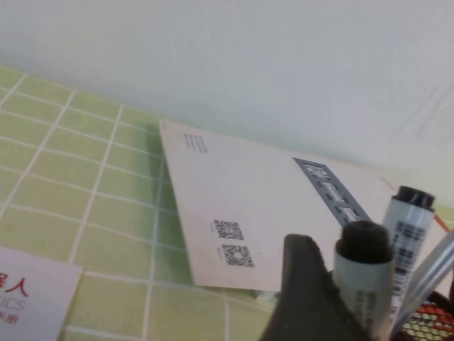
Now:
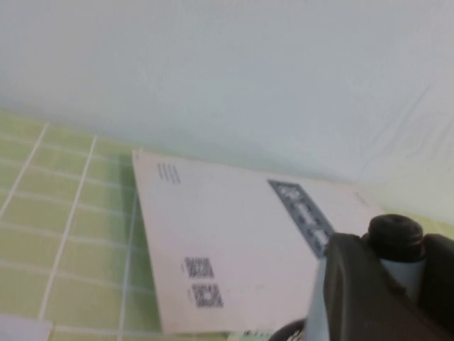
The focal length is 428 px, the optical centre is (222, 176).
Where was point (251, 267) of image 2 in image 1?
[280, 234]
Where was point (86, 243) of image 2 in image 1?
[115, 200]
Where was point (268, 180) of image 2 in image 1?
[294, 159]
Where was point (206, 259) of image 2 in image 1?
[235, 224]
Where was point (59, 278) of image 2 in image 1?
[89, 228]
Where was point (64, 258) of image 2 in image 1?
[94, 212]
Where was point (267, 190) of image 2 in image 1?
[294, 167]
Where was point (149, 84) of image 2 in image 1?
[179, 54]
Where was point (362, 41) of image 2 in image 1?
[397, 19]
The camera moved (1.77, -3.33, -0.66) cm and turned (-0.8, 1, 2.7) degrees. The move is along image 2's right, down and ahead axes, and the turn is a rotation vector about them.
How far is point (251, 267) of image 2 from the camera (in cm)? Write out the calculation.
Same point in image 1: (280, 234)
Lens distortion: small
Without the rotation = (280, 234) rotated by (0.8, -1, -2.7) degrees = (275, 225)
Disparity in y = 225 - 267 = -42 px
Pixels from centre = 225 - 176 = 49 px
Depth = (focal length × move down - pixels from centre × move ahead) / disparity = (428 × (-3.33) - 49 × (-0.66)) / (-42) = (-1425.24 - (-32.34)) / (-42) = -1392.9 / (-42) = 33.2 cm
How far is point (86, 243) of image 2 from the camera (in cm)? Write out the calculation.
Same point in image 1: (115, 200)
Lens distortion: small
Without the rotation = (115, 200) rotated by (0.8, -1, -2.7) degrees = (108, 199)
Disparity in y = 199 - 243 = -44 px
Pixels from centre = 199 - 176 = 23 px
Depth = (focal length × move down - pixels from centre × move ahead) / disparity = (428 × (-3.33) - 23 × (-0.66)) / (-44) = (-1425.24 - (-15.18)) / (-44) = -1410.06 / (-44) = 32.0 cm
